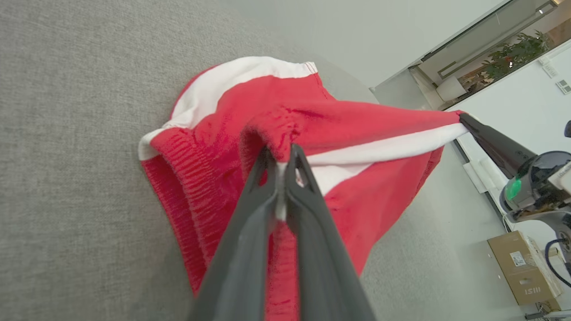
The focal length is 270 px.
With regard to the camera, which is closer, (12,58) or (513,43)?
(12,58)

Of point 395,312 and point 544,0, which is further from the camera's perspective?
point 544,0

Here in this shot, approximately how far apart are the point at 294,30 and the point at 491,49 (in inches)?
160.90

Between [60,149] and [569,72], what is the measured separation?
4.239 metres

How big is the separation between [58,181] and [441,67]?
4694 mm

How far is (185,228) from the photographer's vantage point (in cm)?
15.0

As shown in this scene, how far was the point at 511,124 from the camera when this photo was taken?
3082 millimetres

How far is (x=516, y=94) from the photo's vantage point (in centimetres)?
315.6

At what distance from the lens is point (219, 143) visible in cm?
16.7

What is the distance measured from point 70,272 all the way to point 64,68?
0.108m

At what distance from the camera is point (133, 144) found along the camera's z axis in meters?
0.152

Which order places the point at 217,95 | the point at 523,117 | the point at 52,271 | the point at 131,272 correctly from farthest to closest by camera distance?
the point at 523,117 > the point at 217,95 > the point at 131,272 > the point at 52,271

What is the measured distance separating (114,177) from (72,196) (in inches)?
0.81

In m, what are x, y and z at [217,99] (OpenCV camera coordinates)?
(-0.051, -0.046, 0.198)

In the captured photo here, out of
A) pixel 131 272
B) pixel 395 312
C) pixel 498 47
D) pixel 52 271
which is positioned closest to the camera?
pixel 52 271

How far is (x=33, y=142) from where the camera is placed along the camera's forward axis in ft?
0.383

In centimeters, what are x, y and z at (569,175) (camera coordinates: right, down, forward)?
(23.2, 1.3, 22.4)

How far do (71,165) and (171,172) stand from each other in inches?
1.95

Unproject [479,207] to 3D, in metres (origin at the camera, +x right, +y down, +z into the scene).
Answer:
(1.829, 0.438, 2.655)

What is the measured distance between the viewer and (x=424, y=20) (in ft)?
2.944

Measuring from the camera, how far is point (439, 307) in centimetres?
38.8

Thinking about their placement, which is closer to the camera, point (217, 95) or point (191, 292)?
point (191, 292)

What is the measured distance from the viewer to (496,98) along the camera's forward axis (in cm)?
328.1
